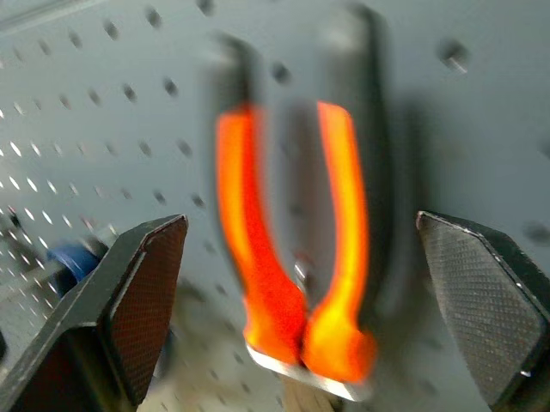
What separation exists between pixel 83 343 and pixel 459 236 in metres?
0.08

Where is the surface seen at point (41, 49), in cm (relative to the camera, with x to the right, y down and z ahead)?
(-12.3, -8.5, 18.3)

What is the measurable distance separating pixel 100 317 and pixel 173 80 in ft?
0.39

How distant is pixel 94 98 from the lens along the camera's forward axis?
18.0 cm

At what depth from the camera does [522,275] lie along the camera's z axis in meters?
0.07

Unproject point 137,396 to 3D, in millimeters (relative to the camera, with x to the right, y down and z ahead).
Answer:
(-26, 39, 68)

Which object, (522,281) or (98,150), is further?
(98,150)

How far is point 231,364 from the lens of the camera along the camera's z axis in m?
0.21

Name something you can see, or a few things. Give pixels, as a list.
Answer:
- pliers (268,287)

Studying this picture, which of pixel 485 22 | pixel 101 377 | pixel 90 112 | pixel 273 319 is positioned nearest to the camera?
pixel 101 377

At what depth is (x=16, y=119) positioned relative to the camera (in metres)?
0.22

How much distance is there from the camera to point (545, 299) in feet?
0.20

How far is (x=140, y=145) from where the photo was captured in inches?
7.07

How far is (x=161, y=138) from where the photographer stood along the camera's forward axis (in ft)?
0.56

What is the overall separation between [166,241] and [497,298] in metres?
0.07

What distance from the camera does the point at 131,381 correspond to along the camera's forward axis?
0.07 meters

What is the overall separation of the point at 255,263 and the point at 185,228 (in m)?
0.03

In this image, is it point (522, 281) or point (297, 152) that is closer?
point (522, 281)
